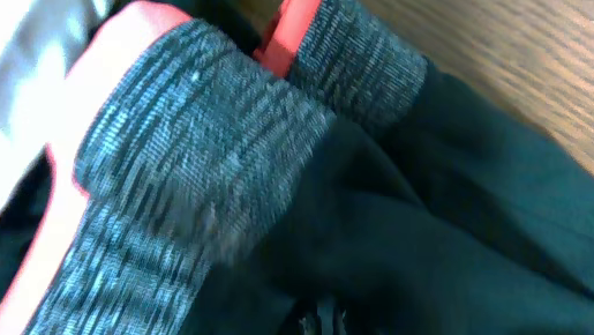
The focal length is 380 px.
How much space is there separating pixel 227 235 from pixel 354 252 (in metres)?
0.049

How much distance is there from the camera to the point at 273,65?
10.6cm

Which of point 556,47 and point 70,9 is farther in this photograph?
point 556,47

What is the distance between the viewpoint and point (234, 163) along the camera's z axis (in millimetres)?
92

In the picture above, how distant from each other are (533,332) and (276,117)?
6.08 inches

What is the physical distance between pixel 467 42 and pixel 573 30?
49 millimetres

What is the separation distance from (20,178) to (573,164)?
0.647 ft

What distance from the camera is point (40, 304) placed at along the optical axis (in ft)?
0.314

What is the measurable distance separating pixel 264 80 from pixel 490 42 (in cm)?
10.7

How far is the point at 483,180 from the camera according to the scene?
0.149 meters

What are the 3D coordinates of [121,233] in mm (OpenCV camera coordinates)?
(-43, 17, 96)

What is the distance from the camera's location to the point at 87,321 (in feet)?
0.321

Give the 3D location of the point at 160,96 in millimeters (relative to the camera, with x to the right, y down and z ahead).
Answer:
(-31, -16, 88)

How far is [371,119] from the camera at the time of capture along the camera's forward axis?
0.117 meters

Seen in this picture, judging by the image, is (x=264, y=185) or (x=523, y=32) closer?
(x=264, y=185)

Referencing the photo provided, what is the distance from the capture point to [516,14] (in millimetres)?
150

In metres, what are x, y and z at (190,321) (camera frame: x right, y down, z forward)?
(-0.030, 0.044, 0.108)

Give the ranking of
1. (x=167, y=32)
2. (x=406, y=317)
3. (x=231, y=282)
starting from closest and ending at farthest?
(x=167, y=32) < (x=231, y=282) < (x=406, y=317)

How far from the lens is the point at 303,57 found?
10.5 cm

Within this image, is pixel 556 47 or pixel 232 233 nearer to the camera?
pixel 232 233

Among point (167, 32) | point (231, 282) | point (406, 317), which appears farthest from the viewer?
point (406, 317)

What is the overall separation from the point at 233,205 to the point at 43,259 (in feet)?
0.162

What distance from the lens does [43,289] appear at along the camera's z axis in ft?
0.315
